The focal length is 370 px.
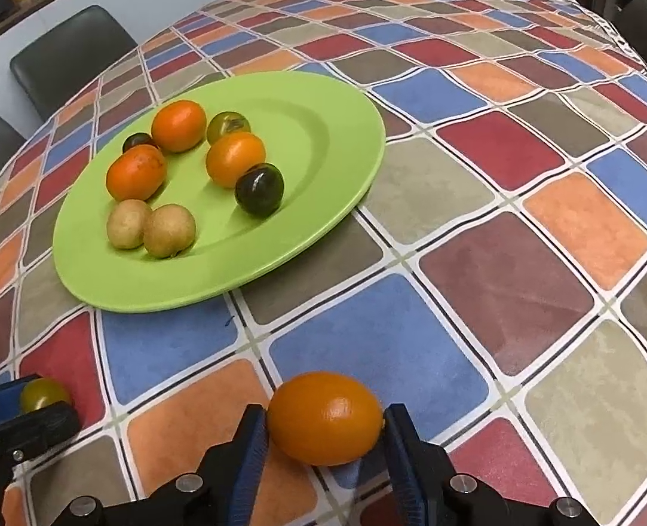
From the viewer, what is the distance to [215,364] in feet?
0.481

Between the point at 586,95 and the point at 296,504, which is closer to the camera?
the point at 296,504

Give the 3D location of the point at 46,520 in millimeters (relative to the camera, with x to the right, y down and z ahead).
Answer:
(-136, 117, 106)

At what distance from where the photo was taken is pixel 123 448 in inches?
5.02

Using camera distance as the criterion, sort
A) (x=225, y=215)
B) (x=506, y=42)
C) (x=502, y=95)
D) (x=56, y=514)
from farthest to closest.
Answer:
(x=506, y=42) > (x=502, y=95) > (x=225, y=215) > (x=56, y=514)

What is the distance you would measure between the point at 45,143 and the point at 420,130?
0.450m

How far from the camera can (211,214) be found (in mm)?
197

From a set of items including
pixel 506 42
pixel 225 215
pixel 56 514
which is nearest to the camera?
pixel 56 514

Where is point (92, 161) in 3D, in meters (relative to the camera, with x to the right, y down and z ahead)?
(-0.178, -0.086, 0.241)

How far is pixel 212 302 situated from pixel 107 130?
0.925 feet

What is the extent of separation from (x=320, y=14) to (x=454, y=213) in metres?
0.429

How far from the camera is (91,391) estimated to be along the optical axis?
5.76 inches

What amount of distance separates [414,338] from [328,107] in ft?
0.528

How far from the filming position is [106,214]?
0.212 meters

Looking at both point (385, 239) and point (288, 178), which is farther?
point (288, 178)

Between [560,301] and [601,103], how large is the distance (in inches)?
9.94

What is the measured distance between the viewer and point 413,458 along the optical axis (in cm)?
8.3

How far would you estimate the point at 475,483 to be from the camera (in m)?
0.070

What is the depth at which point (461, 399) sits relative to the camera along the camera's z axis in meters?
0.124

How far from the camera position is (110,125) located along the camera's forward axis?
326 millimetres

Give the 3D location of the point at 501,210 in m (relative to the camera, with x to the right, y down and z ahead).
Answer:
(0.093, -0.030, 0.177)

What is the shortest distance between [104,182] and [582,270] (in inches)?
11.84

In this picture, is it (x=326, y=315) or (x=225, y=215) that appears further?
(x=225, y=215)
